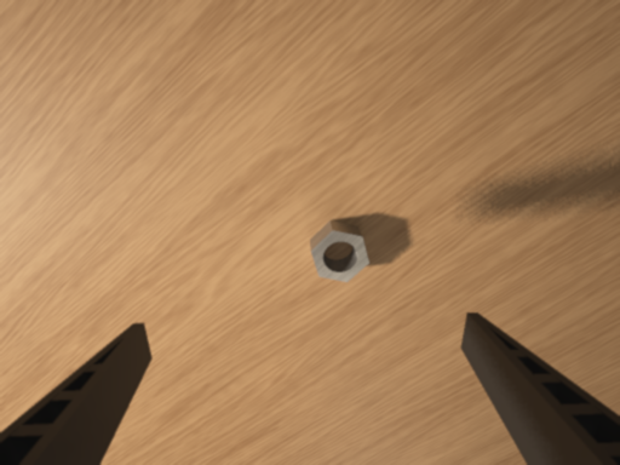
- In order to align with the nut, should the arm translate left or right?
= right
- Would the gripper still be short of the nut after advancing 17 cm in the direction it points?
= no
- how far sideways is the surface at (44, 3) from the tool tip
Answer in cm.
= 10.1 left
- Would you say the surface at (267, 197) is less than 20 cm from the gripper's fingertips?
= yes
- Is the target, the surface at (47, 213), left or right of where the fingers are?
= left
- I want to know how far the surface at (44, 3) is from the camera. Answer in cm.
= 13.6
- Forward gap along the tool axis between gripper tips and the surface at (47, 213)? Answer in cm.
= 7.2
